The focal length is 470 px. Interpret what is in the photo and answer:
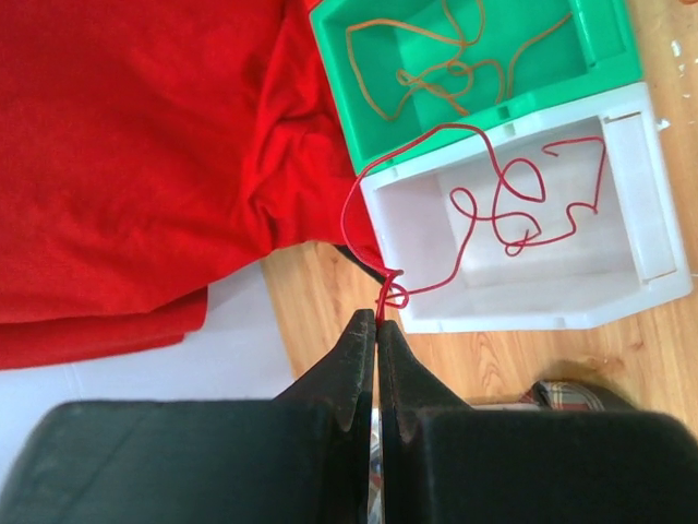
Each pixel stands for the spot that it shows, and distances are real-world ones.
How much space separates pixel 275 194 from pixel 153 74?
0.460ft

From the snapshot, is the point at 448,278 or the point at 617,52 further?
the point at 448,278

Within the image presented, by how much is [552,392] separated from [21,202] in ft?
1.409

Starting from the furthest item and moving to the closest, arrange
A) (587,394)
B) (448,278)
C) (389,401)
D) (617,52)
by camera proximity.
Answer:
1. (448,278)
2. (587,394)
3. (617,52)
4. (389,401)

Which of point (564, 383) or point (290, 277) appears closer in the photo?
point (564, 383)

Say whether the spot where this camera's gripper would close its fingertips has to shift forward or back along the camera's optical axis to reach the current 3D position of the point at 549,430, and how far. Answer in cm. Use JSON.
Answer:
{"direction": "back", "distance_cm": 11.6}

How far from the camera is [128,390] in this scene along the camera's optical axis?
0.518 meters

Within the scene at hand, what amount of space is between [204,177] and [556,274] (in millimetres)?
331

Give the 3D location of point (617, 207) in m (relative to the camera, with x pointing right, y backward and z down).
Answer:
(0.173, -0.291, -0.035)

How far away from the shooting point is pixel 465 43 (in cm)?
33.1

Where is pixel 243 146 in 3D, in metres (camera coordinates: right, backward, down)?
(-0.105, -0.481, -0.115)

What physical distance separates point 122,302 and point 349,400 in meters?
0.425

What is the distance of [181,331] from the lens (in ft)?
1.678

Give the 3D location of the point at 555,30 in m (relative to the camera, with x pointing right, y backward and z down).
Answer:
(0.130, -0.287, -0.146)

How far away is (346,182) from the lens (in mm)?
410

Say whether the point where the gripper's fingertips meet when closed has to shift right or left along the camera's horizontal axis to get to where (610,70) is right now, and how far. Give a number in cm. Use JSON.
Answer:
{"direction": "right", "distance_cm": 12.7}

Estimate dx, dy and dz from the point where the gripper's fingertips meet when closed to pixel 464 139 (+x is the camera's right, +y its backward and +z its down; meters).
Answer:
(0.058, -0.124, -0.092)

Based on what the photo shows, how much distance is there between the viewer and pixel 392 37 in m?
0.366

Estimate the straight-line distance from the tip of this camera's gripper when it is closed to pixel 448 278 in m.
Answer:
0.242

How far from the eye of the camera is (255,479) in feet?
0.104

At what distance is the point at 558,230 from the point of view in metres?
0.322

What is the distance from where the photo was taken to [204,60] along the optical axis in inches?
15.84

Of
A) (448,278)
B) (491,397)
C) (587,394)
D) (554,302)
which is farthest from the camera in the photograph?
(491,397)

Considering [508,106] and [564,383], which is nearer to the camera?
[508,106]

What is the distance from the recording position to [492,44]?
319mm

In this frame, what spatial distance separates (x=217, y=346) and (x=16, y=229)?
0.846 feet

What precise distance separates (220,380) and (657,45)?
0.539m
